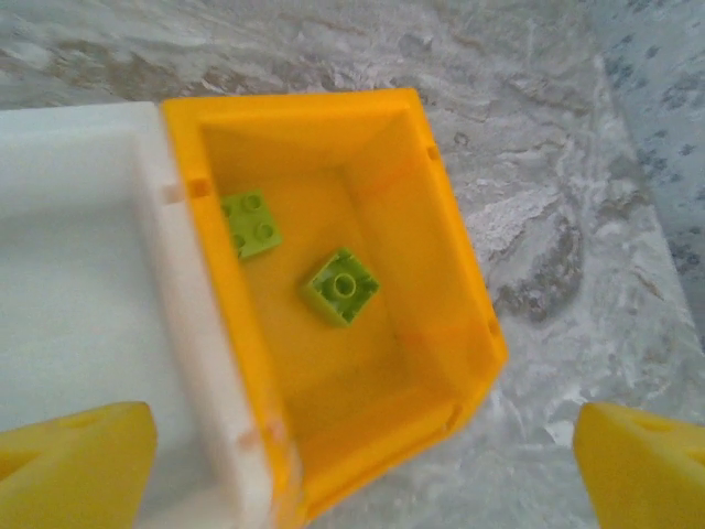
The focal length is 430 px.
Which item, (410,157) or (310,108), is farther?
(410,157)

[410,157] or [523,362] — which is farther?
[523,362]

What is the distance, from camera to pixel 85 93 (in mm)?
215

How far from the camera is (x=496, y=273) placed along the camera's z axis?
32.1 centimetres

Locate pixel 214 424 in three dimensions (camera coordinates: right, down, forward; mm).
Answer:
(-52, 58, 156)

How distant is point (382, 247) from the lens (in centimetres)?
25.8

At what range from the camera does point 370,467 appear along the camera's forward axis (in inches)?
8.22

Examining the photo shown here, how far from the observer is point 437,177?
209 mm

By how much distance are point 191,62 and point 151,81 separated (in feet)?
0.09

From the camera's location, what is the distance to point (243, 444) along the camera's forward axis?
0.14m

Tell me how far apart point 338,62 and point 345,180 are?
0.09 meters

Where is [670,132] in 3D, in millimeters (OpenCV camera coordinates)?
(351, -149, 480)

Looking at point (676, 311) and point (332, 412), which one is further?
point (676, 311)

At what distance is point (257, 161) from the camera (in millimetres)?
212

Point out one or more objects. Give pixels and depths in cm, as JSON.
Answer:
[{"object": "orange bin", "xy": [463, 320], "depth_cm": 21.5}, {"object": "white bin", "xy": [76, 277], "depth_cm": 19.7}]

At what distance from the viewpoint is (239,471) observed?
0.472 ft

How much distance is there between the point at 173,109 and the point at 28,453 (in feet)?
0.40

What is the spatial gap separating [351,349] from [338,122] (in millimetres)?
126
